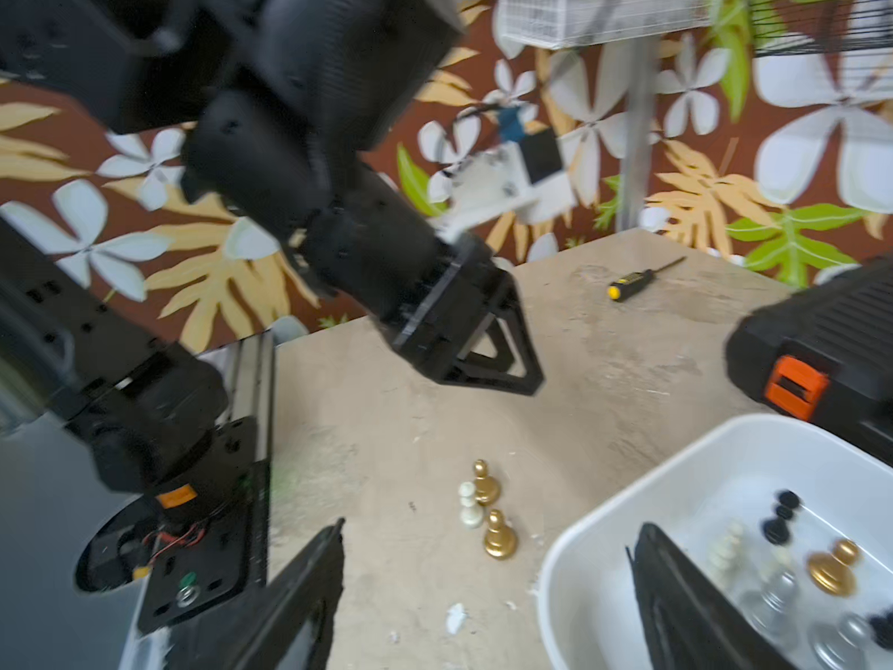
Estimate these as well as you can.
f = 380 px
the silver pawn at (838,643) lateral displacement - Right 8.0in.
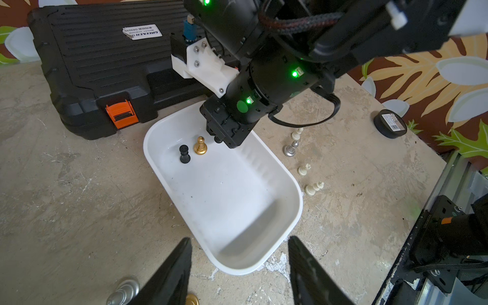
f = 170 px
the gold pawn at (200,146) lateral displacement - Left 3.1in.
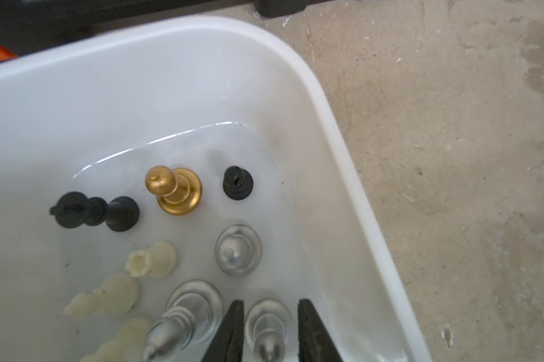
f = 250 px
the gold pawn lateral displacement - Left 1.9in.
